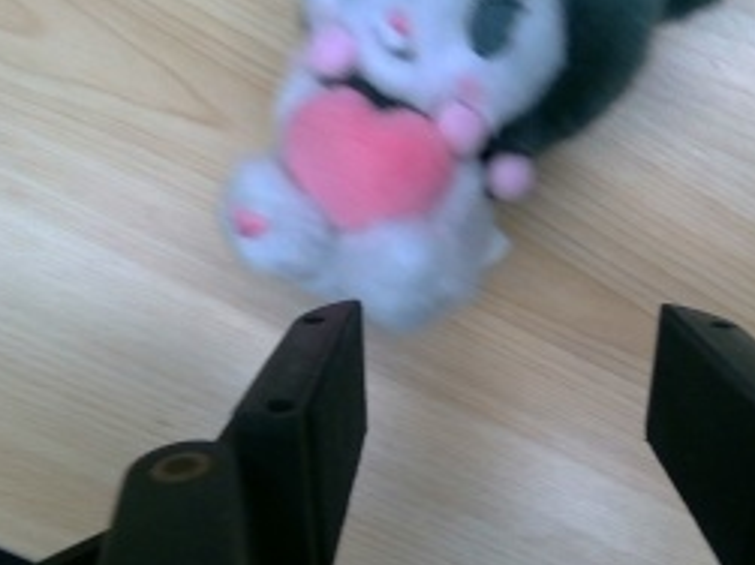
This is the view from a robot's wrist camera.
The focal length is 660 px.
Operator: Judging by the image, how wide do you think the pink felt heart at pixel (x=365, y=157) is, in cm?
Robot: Best guess: 2.5 cm.
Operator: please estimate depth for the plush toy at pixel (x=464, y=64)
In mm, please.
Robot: About 118 mm.
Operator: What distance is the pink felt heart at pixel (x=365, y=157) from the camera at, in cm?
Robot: About 11.7 cm from the camera.
